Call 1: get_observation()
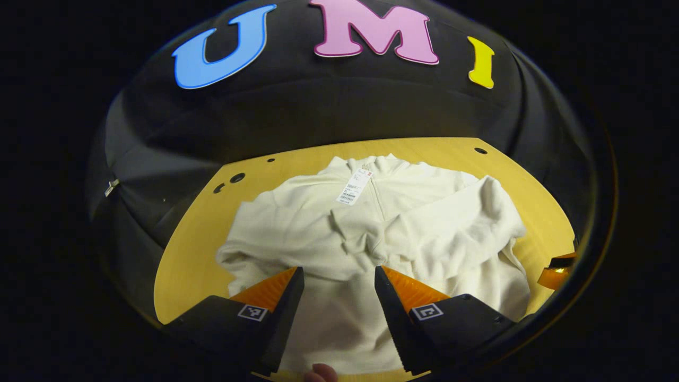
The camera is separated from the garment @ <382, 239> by 19.3 centimeters.
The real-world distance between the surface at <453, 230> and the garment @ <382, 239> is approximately 14.2 centimeters.
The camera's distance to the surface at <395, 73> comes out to 33.0 centimeters.
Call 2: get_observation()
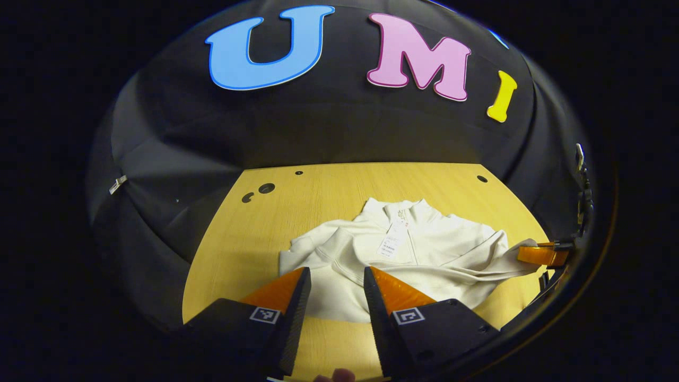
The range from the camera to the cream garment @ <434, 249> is 31.6 centimeters.
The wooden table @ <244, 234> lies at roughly 36.2 centimeters from the camera.
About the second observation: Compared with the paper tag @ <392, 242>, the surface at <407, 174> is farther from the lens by 22.2 centimeters.
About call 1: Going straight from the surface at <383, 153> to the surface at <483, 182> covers 29.2 centimeters.
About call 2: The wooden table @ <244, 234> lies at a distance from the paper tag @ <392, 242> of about 34.7 centimeters.
